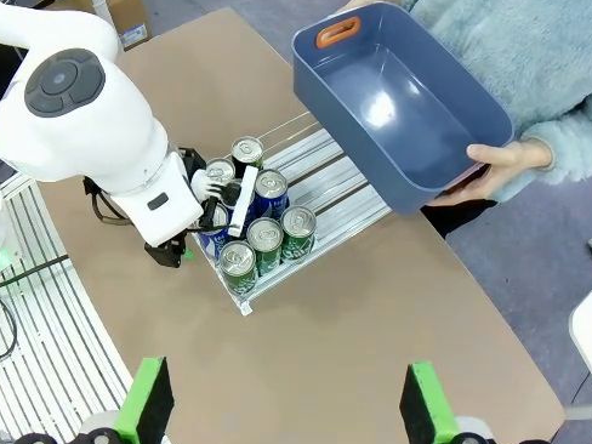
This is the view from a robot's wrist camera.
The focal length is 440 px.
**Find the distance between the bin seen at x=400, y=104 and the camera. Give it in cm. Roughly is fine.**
63 centimetres from the camera.

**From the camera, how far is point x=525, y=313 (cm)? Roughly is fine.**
About 166 centimetres from the camera.

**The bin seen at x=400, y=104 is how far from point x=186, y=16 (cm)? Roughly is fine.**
The distance is about 196 centimetres.

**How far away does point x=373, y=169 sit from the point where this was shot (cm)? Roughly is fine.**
Around 56 centimetres.

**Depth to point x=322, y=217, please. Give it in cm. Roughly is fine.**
Roughly 78 centimetres.

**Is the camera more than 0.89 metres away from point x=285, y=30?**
yes

